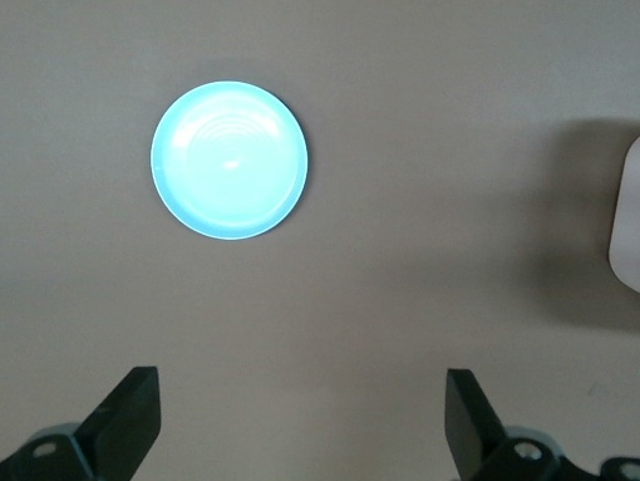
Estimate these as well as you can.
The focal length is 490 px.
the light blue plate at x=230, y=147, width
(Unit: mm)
187
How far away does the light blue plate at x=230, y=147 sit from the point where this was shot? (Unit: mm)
586
